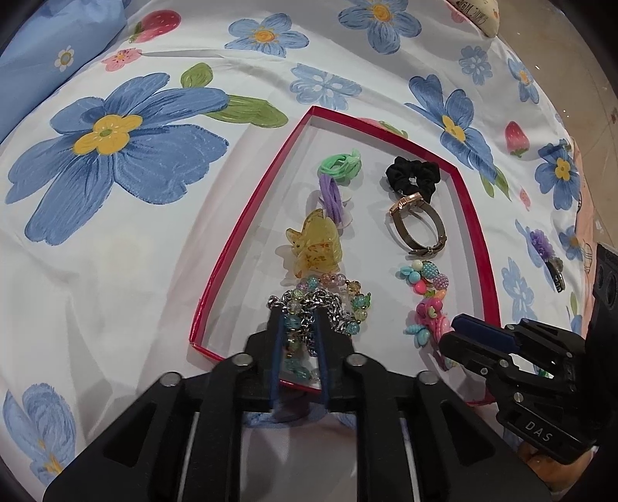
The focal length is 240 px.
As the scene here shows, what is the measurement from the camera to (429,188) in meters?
0.22

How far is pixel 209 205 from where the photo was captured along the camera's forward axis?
0.17 metres

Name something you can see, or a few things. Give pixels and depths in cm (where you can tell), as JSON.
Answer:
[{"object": "red-rimmed tray", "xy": [247, 216], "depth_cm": 14.9}, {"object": "purple flower clip", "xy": [547, 251]}]

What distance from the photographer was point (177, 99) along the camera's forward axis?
214 millimetres

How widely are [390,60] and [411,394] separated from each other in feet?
1.72

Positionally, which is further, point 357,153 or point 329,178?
point 357,153

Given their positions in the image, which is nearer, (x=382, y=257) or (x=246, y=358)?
(x=246, y=358)

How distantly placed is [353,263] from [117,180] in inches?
7.94

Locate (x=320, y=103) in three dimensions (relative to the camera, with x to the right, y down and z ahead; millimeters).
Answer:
(33, -219, 296)

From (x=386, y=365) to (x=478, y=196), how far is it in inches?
12.52

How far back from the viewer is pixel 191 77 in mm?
243

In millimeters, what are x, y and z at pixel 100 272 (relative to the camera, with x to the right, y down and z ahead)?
(-124, 11, 111)

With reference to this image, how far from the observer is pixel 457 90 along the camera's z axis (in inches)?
14.14

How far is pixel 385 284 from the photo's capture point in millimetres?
167

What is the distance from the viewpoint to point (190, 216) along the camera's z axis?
0.16m

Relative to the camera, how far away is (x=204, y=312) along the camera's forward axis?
0.11 m

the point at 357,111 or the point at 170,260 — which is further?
the point at 357,111

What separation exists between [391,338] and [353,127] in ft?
0.81
